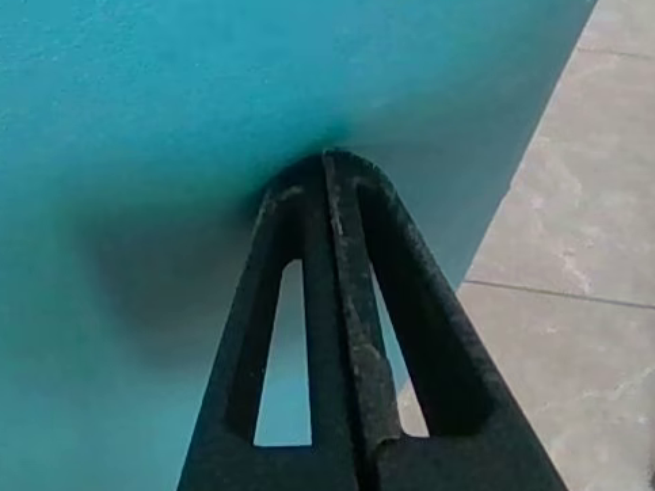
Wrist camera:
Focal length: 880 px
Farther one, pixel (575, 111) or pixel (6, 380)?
Pixel (575, 111) is more distant.
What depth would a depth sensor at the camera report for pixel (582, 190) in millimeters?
Depth: 1259 mm.
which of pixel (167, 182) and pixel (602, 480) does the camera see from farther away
The farther one is pixel (602, 480).
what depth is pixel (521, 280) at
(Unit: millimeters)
Depth: 1117 mm.
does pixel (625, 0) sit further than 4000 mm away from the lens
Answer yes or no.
no
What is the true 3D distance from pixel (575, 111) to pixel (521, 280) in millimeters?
Around 402 mm.
